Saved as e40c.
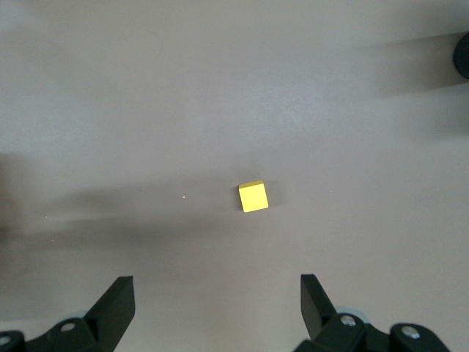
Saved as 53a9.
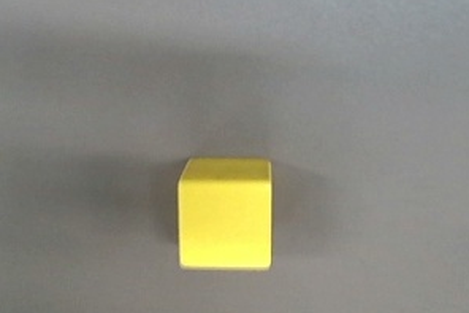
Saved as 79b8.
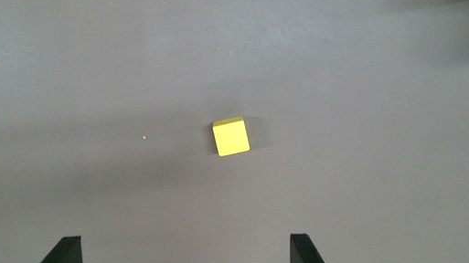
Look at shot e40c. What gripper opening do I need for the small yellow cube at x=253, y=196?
5.3 cm
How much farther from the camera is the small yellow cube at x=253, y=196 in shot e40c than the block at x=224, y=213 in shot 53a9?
23.9 cm
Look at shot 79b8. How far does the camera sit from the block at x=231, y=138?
55.2 cm
